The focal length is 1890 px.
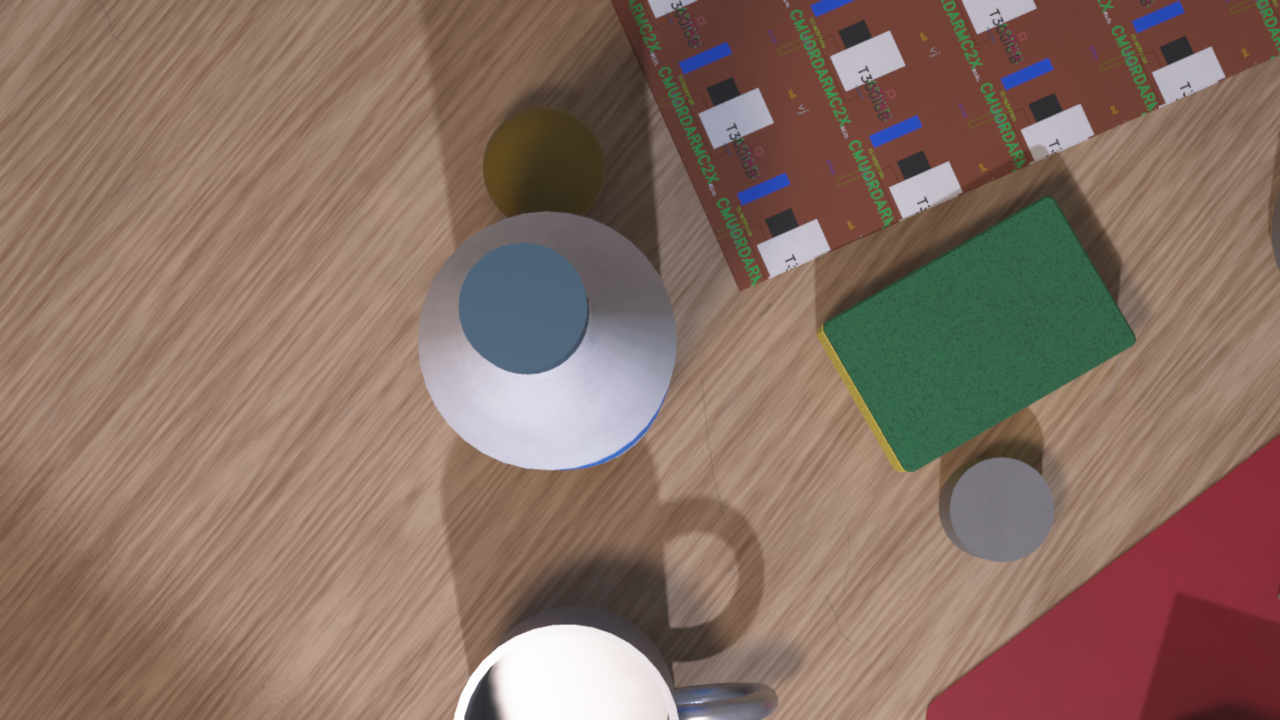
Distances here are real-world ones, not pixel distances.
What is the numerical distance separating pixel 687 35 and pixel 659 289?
0.704 ft

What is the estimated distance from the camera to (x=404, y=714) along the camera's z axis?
2.404 ft

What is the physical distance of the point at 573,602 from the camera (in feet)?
2.412

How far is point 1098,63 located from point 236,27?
339mm

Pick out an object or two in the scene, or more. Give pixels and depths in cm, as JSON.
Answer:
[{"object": "sponge", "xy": [975, 335], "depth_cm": 70.7}, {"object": "ball", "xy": [544, 163], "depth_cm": 69.8}]

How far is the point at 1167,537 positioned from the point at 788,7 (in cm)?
25.4

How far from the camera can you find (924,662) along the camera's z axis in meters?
0.734

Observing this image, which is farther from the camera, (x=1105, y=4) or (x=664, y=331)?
(x=1105, y=4)

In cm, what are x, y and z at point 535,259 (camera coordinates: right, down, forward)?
(-2.4, -2.3, 44.0)

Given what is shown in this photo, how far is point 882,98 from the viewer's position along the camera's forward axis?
73.5 centimetres

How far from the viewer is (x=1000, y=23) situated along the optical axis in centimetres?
73.7

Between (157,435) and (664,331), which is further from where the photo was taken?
(157,435)

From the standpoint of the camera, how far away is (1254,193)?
0.744 m

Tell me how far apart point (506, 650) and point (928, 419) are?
182 mm

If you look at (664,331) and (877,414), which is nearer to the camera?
(664,331)

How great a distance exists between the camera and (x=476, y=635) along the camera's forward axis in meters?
0.734

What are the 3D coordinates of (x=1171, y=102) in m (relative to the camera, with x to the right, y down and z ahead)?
(0.210, -0.101, 0.745)

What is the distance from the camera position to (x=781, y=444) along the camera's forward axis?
739 mm
